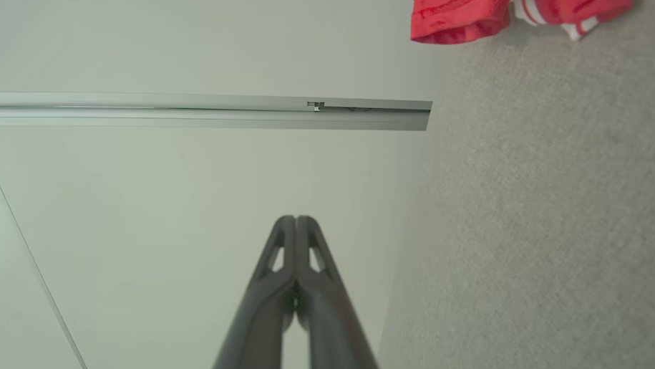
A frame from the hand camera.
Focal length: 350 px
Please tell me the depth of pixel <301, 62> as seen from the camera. 71.1 cm
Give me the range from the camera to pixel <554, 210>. 20.3 cm
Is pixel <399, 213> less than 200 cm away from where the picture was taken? yes
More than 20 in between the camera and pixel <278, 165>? yes
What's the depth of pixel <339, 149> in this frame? 80.3 cm
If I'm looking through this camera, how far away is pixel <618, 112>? 16.6 cm
